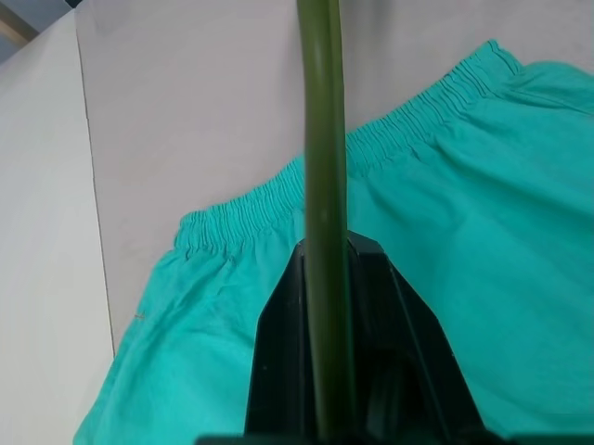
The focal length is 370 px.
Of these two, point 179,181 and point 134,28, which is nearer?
point 179,181

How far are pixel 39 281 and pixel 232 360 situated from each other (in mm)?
217

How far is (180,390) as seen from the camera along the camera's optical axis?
208mm

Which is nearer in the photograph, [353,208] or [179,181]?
[353,208]

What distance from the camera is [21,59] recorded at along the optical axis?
0.493 metres

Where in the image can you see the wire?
(320, 184)

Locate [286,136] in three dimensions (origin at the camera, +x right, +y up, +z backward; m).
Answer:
(-0.006, 0.062, -0.259)

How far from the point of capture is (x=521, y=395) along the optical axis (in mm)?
151

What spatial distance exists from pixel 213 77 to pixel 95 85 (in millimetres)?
167

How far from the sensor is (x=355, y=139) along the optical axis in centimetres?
21.2

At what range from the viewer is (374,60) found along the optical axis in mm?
251

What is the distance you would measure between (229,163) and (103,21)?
0.321 m

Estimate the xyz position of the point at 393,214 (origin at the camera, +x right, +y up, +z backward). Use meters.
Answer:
(0.051, 0.005, -0.189)

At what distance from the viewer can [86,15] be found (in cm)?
46.6

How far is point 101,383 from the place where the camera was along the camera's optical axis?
24.7 cm

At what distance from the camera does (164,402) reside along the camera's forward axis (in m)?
0.209

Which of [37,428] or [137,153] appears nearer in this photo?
[37,428]

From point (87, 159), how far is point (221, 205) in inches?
7.84
